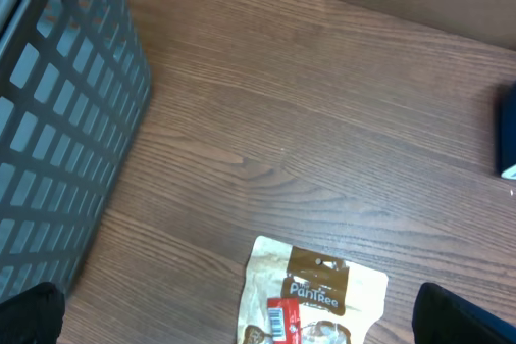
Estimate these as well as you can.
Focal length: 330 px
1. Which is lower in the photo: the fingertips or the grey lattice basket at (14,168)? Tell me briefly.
The fingertips are lower in the photo.
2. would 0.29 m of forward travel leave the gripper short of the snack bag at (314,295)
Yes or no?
no
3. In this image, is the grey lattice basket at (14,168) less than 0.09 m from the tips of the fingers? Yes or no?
no
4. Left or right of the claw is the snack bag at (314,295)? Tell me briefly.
I'm going with right.
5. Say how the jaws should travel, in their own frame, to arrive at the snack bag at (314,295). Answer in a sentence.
It's 0.089 m right, 0.195 m down and 0.200 m forward in the gripper's frame.
